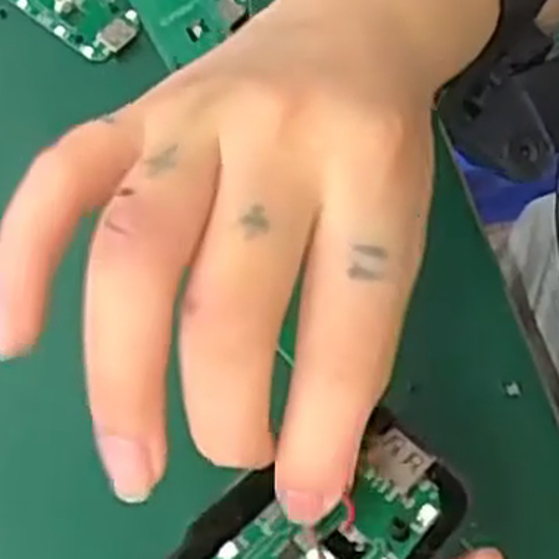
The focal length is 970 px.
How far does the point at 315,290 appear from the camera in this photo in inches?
7.86

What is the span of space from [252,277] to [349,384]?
32 millimetres

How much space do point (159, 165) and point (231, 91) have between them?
0.027 metres

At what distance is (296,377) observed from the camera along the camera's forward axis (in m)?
0.204

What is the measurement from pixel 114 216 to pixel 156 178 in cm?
1.3

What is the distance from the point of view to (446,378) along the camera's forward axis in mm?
354

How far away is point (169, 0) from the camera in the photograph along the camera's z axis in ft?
1.283

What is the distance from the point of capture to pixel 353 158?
0.655ft

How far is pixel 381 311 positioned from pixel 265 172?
37 millimetres

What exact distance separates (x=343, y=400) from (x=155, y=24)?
0.778 feet

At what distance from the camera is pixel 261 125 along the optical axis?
7.94 inches

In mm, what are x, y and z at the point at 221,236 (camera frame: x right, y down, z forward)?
(-11, -9, 190)

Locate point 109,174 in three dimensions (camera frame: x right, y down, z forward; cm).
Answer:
(-3.6, -2.2, 20.4)

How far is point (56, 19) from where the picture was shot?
0.393m

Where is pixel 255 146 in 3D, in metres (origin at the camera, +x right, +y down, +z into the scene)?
(-0.005, -0.028, 0.199)

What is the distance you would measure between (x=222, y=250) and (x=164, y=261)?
12mm

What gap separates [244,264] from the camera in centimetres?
18.9

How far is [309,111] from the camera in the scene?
0.205 meters
